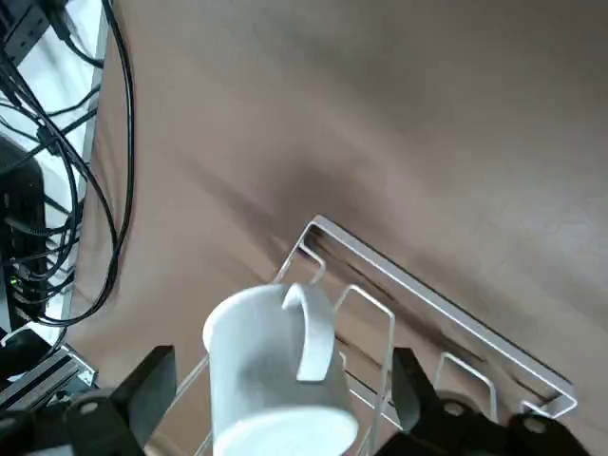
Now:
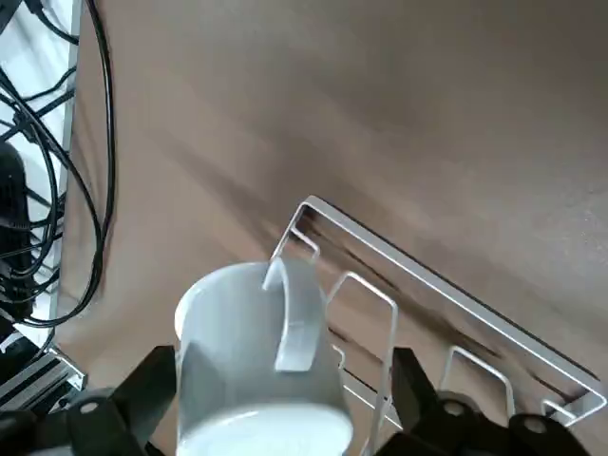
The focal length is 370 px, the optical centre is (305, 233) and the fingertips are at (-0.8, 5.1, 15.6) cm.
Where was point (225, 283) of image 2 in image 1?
[249, 304]
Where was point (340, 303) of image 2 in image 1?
[343, 311]
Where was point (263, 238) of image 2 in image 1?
[273, 252]
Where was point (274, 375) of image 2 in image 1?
[296, 387]
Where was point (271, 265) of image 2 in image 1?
[290, 289]
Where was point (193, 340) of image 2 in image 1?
[222, 354]
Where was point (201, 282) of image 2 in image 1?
[226, 302]
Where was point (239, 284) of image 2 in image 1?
[262, 305]
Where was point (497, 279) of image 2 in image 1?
[485, 295]
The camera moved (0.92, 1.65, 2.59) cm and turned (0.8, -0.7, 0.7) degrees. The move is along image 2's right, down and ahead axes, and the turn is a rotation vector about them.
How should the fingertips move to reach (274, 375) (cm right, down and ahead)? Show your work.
In image 1: (296, 387)
Lens distortion: small
With the camera's turn undone = (296, 387) rotated by (-0.8, 0.7, -0.7) degrees = (302, 393)
Parallax in x = 302 - 274 = 28 px
Pixels from centre = 302 - 305 = -3 px
Depth = (focal length * move right - pixels from centre * move ahead) / parallax = (370 * 0.92 - (-3) * 2.59) / 28 = (340.4 - (-7.77)) / 28 = 348.17 / 28 = 12.4 cm
Right of the camera = (x - centre x) * depth / focal length = (274 - 305) * 12.4 / 370 = -1.0 cm
Down from the camera = (y - centre y) * depth / focal length = (375 - 233) * 12.4 / 370 = 4.8 cm
From the fingertips = (right, down, depth) - fingertips = (-1.0, 4.8, 12.4) - (-0.8, 5.1, 15.6) = (-0.2, -0.3, -3.2) cm
Between the fingers? maybe
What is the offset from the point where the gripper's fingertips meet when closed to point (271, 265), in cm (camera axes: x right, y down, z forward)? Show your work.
In image 1: (290, 289)
Lens distortion: small
With the camera's turn undone = (290, 289) rotated by (-0.8, 0.7, -0.7) degrees = (295, 294)
Parallax in y = 294 - 265 = 29 px
Pixels from centre = 294 - 233 = 61 px
Depth = (focal length * move down - pixels from centre * move ahead) / parallax = (370 * 1.65 - 61 * 2.59) / 29 = (610.5 - 157.99) / 29 = 452.51 / 29 = 15.6 cm
Right of the camera = (x - centre x) * depth / focal length = (271 - 305) * 15.6 / 370 = -1.4 cm
Down from the camera = (y - centre y) * depth / focal length = (265 - 233) * 15.6 / 370 = 1.3 cm
From the fingertips = (right, down, depth) - fingertips = (-1.4, 1.3, 15.6) - (-0.8, 5.1, 15.6) = (-0.6, -3.8, 0.0) cm
Between the fingers? no
